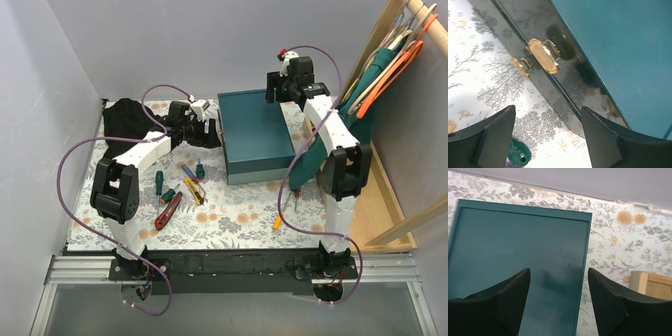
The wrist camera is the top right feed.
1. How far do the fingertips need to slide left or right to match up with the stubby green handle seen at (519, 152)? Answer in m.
0.045 meters left
